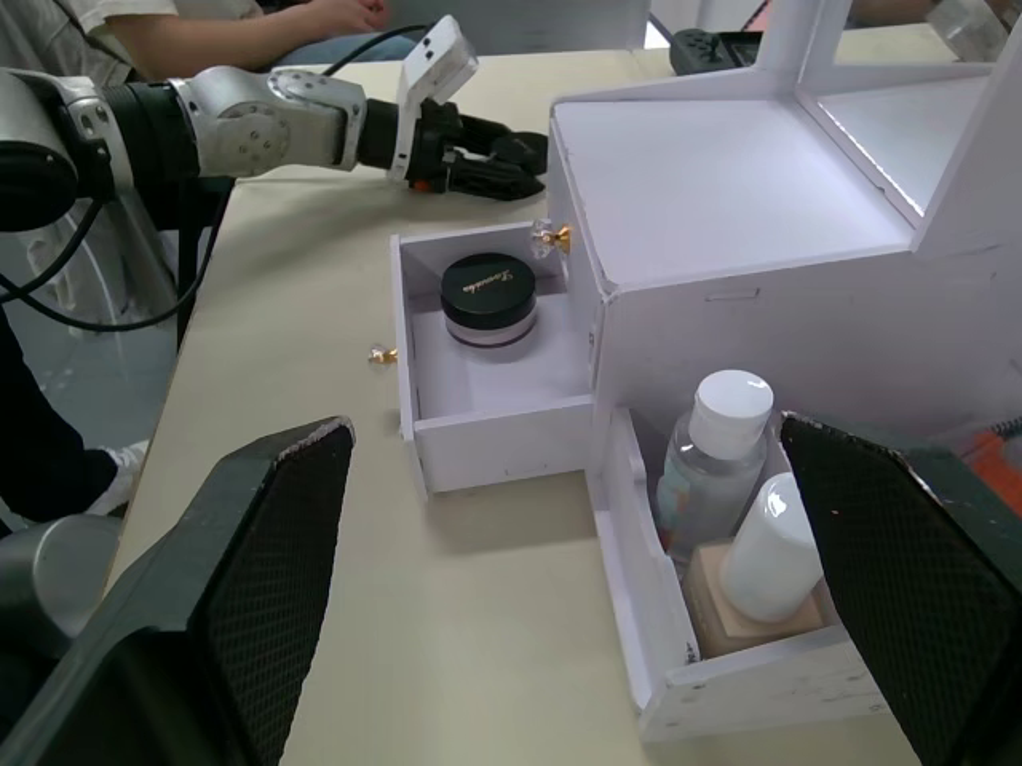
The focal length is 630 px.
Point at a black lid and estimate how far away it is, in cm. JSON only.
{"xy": [487, 291], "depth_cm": 34.3}
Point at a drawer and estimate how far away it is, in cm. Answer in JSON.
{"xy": [491, 415], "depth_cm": 26.4}
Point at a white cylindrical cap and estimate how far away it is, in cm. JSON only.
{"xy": [772, 567], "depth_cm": 16.6}
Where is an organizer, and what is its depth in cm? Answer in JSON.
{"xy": [743, 240], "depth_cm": 23.7}
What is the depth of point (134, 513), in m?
0.301
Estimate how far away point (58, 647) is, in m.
0.370
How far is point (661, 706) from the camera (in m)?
0.199
